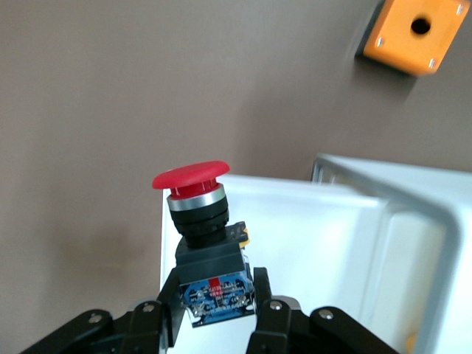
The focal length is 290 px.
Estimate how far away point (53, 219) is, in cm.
44.5
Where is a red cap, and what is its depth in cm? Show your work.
Position in the image: (190, 177)
Edge pixels: (159, 189), (228, 171)
Apparent size = √((228 - 159)² + (189 - 171)²) = 71 px
Physical size ≈ 3.7 cm
Distance from the camera = focal length · physical size / apparent size = 290 · 3.7 / 71 = 15.1 cm
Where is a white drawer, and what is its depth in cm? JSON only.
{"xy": [309, 243], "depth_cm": 28.9}
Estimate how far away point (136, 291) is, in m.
0.47
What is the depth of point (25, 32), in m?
0.39
